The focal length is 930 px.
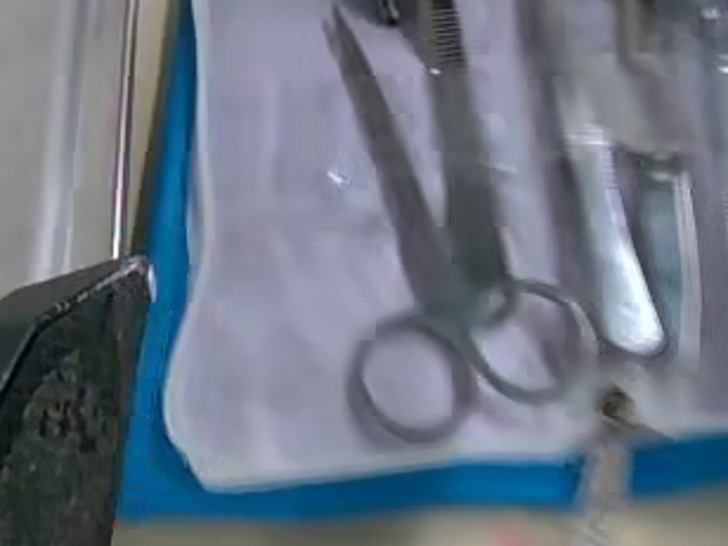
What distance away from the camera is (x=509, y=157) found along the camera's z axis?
0.193m

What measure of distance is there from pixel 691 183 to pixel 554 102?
0.109 ft

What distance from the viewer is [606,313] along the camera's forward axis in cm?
17.4

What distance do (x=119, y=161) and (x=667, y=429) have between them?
12.8 centimetres

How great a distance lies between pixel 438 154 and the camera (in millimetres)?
196

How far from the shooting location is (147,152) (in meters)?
0.216

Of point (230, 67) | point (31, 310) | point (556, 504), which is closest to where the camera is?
point (31, 310)

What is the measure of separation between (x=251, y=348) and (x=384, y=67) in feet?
0.236

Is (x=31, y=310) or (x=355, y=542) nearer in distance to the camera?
(x=31, y=310)

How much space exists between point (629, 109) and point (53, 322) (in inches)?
5.91

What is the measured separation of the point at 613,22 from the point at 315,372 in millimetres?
106

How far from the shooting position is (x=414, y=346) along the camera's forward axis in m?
0.175

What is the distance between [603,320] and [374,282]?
0.044m

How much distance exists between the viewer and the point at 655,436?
16.3cm

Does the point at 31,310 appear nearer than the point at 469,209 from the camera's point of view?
Yes

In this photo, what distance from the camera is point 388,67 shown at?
0.687ft

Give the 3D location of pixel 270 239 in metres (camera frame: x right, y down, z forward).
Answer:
(-0.019, -0.007, 0.194)

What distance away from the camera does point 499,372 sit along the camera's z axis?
170mm

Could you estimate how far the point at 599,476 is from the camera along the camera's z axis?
0.523 feet

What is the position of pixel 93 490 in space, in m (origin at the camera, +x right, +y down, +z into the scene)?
(-0.024, 0.019, 0.085)

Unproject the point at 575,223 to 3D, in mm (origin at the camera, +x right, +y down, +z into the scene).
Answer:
(42, -10, 183)

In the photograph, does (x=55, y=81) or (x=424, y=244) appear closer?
(x=424, y=244)

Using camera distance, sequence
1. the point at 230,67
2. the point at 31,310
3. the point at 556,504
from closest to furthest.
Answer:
the point at 31,310 → the point at 556,504 → the point at 230,67
